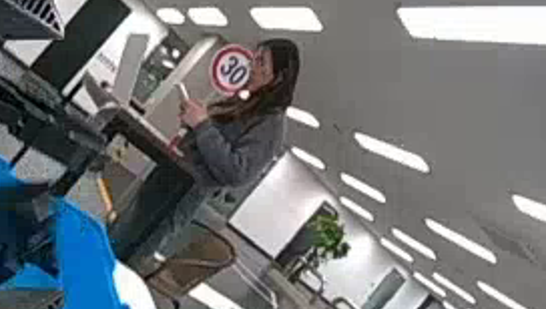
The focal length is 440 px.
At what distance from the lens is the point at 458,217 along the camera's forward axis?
5.731 m

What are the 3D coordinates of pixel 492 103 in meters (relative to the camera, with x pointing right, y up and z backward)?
(1.639, 0.386, -3.489)

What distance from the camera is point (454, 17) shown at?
2.847 meters

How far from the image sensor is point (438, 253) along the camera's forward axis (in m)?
7.444

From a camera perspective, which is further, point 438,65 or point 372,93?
point 372,93

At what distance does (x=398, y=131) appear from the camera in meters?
4.902

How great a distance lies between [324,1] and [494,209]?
9.490 feet

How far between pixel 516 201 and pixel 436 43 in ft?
6.492

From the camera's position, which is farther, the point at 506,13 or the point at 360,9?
the point at 360,9

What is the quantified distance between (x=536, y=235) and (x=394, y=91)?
2173mm

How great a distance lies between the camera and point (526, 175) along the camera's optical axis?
13.026ft

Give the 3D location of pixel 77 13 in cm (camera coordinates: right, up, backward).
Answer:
(-299.8, 217.4, -637.9)

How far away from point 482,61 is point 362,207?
16.538ft

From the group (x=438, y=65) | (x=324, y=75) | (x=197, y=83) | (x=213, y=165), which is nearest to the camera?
(x=213, y=165)

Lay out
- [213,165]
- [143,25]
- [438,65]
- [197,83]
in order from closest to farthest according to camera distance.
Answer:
1. [213,165]
2. [438,65]
3. [197,83]
4. [143,25]

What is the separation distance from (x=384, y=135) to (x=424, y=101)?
1166 millimetres

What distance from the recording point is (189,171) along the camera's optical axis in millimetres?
1373

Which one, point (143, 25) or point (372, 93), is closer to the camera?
point (372, 93)

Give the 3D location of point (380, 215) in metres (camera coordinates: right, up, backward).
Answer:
(1.809, -1.054, -7.721)

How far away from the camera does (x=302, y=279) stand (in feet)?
25.197

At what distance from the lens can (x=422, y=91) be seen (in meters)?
3.963

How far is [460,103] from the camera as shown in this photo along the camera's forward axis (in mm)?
3751

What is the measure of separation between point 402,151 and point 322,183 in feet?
9.751
